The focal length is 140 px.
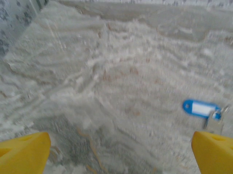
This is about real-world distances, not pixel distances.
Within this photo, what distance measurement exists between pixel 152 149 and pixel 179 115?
58mm

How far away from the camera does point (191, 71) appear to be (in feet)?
0.75

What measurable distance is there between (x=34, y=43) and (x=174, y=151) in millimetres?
302

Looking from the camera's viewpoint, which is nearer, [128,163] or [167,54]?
[128,163]

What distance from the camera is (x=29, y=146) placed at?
2.94 inches

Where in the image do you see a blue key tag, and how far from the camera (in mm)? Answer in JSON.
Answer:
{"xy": [201, 108], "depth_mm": 191}

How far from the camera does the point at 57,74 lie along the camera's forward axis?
0.762ft

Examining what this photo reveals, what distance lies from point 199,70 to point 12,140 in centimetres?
25.0

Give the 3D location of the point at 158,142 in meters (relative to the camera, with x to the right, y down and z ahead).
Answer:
(0.048, 0.067, 0.169)

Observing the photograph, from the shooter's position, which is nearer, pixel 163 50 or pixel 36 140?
pixel 36 140

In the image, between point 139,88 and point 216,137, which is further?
point 139,88

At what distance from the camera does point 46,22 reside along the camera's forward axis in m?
0.32

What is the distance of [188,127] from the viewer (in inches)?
7.03

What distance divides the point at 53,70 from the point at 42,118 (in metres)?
0.09

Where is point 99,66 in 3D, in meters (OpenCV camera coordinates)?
(-0.031, -0.035, 0.240)

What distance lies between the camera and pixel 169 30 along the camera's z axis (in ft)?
0.96

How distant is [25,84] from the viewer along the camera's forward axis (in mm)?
222

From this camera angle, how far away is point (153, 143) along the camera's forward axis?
0.552ft
